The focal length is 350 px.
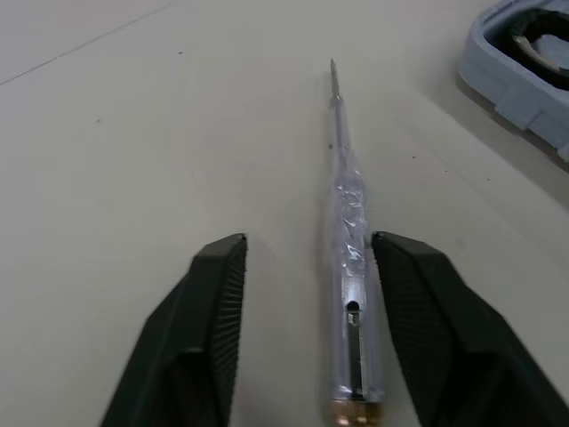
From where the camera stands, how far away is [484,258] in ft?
0.37

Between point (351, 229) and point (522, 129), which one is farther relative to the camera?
point (522, 129)

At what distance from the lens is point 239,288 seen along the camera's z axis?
0.312 ft

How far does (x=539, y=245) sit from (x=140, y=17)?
8.34 inches

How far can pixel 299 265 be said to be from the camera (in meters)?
0.11

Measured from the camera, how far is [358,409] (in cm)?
8.7

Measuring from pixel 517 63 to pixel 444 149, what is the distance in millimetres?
39

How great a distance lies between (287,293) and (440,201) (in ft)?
0.20

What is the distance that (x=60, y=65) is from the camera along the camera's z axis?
172 mm

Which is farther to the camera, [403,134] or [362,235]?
[403,134]

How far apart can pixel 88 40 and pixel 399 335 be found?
201 mm

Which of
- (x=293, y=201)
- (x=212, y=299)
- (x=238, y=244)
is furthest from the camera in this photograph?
(x=293, y=201)

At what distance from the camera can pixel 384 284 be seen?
0.333 ft

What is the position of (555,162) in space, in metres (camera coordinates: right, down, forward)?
(0.101, -0.019, 0.129)

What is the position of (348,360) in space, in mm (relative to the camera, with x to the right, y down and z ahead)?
(17, 38, 91)

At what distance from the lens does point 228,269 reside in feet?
0.26

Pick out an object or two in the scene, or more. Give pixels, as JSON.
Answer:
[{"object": "clear screwdriver", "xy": [352, 267]}]

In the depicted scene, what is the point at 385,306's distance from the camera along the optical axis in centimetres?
10.1
